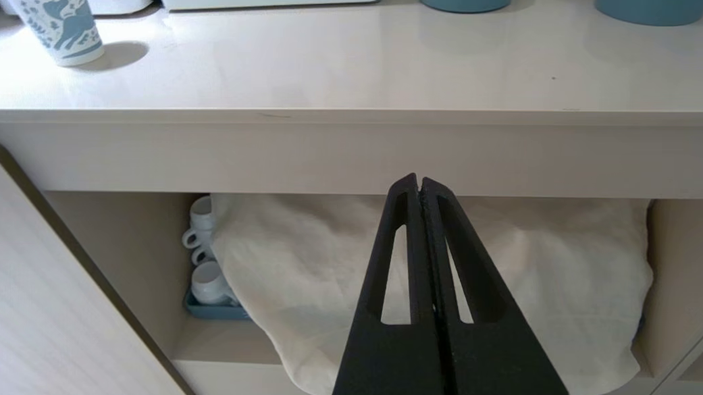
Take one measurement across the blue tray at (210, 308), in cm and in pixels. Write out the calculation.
True span ≈ 10.8 cm
Edges: (184, 299), (241, 319)
Span in pixels = sqrt((241 - 184)^2 + (319 - 299)^2) = 60 px
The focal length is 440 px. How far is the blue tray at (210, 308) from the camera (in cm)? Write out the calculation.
Distance = focal length * true span / span in pixels = 440 * 10.8 / 60 = 79.2 cm
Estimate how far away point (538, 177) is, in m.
0.42
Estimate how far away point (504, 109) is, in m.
0.37
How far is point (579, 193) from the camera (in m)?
0.43
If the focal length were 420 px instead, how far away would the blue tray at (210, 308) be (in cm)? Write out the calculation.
Distance = focal length * true span / span in pixels = 420 * 10.8 / 60 = 75.6 cm
